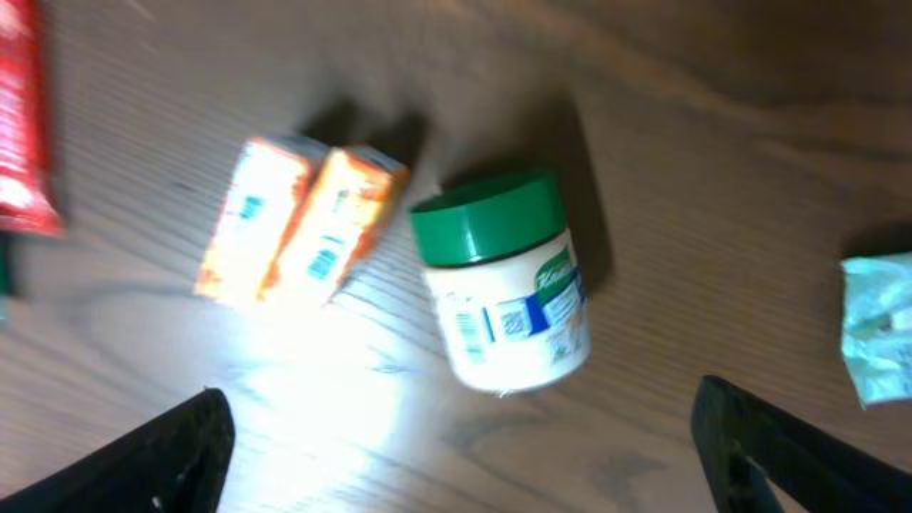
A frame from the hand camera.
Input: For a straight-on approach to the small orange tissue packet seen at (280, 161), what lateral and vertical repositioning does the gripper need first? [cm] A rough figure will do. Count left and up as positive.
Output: [7, 3]
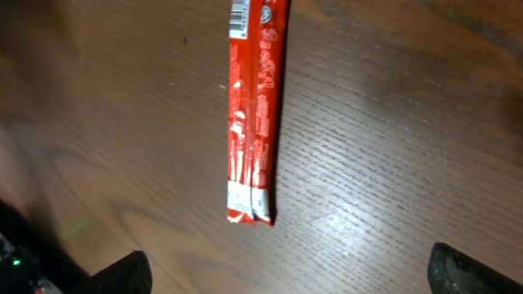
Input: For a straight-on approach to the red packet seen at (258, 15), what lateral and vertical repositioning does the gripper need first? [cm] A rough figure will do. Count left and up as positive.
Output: [1, 8]
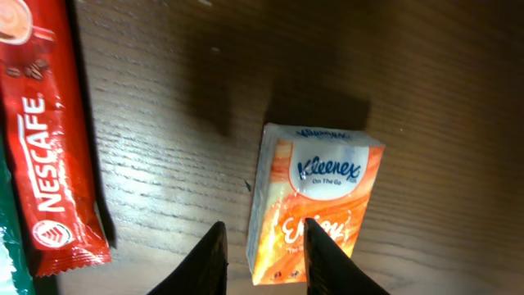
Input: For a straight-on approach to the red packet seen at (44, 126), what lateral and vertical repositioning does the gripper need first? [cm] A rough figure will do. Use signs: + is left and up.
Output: [8, 4]
